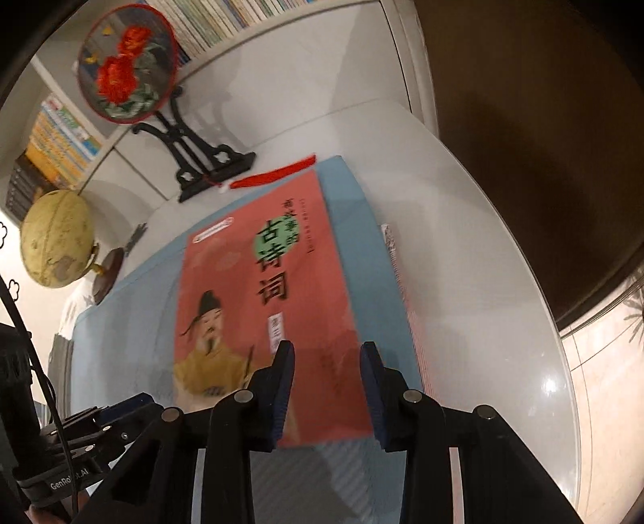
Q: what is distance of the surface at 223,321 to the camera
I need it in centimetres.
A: The depth is 18.8 centimetres.
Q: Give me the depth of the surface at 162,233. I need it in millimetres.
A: About 345 millimetres from the camera.
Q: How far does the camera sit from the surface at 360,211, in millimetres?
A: It's 192 millimetres away.
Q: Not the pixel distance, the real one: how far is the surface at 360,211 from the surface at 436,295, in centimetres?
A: roughly 8.9 centimetres
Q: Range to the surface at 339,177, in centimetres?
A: 21.9 centimetres or so.
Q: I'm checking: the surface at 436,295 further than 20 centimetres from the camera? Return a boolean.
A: false
